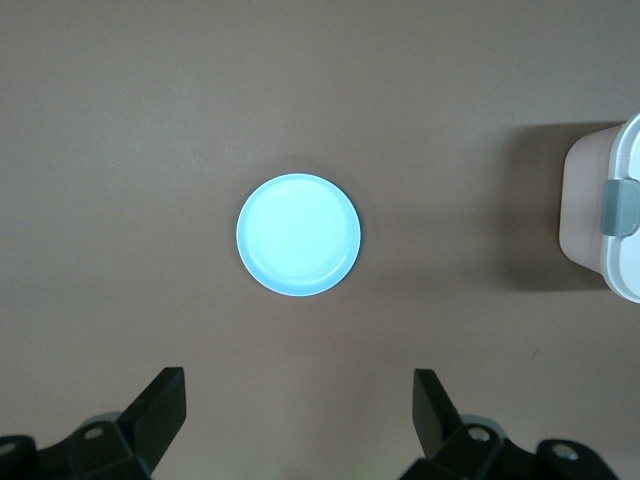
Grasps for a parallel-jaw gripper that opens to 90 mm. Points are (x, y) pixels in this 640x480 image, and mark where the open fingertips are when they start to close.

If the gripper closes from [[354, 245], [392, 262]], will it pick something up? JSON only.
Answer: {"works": false, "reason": "finger_hits_object"}

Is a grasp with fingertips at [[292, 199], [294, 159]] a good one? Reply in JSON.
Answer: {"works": true}

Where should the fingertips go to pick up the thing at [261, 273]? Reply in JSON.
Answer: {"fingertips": [[324, 257], [361, 274]]}

